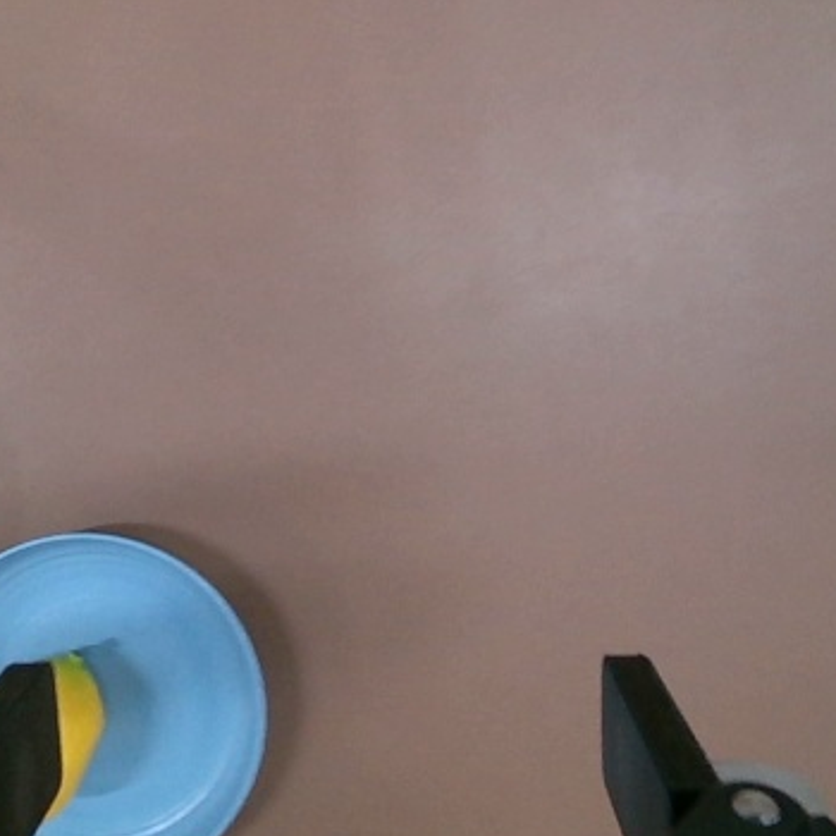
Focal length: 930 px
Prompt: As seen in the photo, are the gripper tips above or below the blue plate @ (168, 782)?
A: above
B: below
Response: A

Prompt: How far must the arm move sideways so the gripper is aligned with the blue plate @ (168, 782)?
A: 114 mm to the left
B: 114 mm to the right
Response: A

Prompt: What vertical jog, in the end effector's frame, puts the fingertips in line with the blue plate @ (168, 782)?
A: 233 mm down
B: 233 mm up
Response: A

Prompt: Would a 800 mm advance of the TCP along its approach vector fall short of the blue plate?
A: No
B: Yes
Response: A

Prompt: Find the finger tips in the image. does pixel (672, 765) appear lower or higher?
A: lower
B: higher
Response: A

